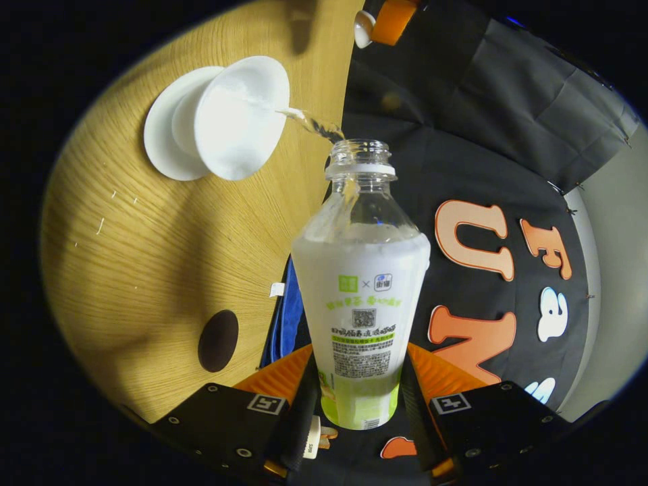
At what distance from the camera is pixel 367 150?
0.082m

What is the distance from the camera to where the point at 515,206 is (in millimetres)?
517

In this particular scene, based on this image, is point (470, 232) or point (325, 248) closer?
point (325, 248)

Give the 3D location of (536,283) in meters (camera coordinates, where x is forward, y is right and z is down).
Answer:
(0.483, 0.755, 0.163)

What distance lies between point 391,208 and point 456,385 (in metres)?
0.097

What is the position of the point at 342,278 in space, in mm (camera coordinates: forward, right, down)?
(74, 6, 14)

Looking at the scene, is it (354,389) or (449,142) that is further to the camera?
(449,142)

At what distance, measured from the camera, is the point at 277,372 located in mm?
95

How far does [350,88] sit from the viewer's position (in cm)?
62.1

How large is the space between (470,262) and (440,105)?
0.669m

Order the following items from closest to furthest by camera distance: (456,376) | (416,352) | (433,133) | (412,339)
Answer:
(456,376) < (416,352) < (412,339) < (433,133)

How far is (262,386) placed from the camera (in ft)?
0.261

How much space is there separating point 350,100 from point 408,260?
32.62 inches

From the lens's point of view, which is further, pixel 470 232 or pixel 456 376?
pixel 470 232

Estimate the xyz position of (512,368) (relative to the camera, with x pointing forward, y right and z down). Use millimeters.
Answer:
(376, 589, 473)

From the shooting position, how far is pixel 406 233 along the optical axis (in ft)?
0.249

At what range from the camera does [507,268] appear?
1.682 ft

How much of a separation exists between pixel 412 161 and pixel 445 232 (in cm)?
27.7

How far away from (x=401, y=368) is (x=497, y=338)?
62.4cm

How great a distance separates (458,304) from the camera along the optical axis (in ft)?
1.618

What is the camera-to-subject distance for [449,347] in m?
0.444

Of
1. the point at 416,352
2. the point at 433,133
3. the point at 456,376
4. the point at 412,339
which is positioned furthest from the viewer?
the point at 433,133
